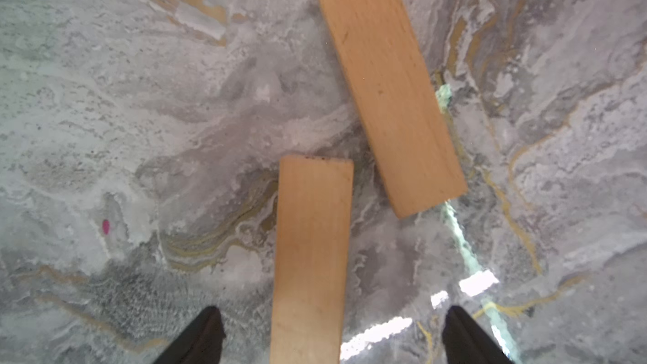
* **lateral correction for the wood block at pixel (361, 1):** Right: 0.9 cm
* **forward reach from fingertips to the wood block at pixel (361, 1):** 4.4 cm
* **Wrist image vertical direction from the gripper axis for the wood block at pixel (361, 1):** Up
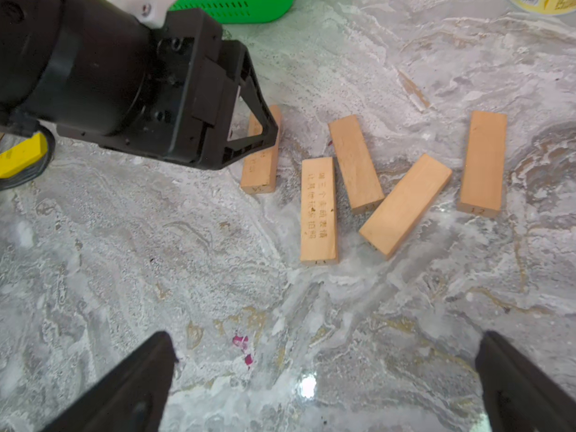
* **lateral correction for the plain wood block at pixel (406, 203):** Right: 5.7 cm
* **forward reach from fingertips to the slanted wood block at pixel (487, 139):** 15.2 cm
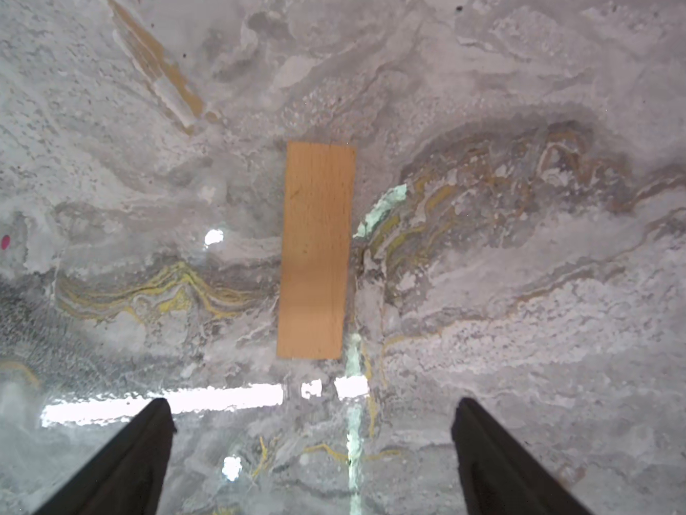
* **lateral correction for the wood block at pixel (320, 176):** Right: 0.3 cm
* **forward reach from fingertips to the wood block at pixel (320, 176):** 5.3 cm
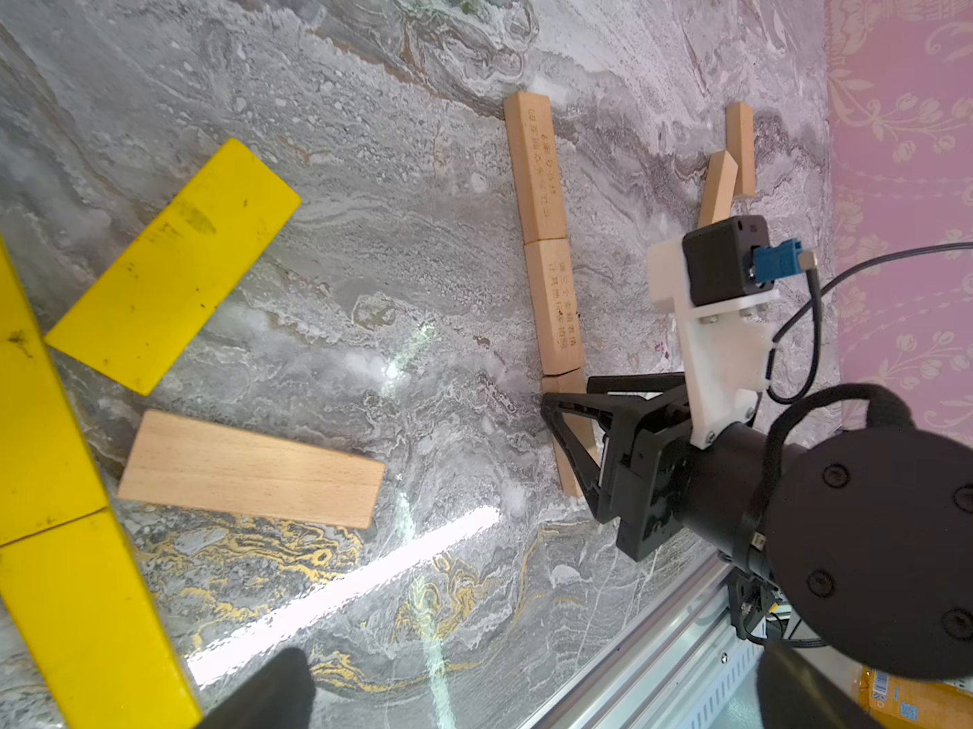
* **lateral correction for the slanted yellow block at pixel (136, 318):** Left: 13.4 cm
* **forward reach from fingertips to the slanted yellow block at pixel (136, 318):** 8.8 cm
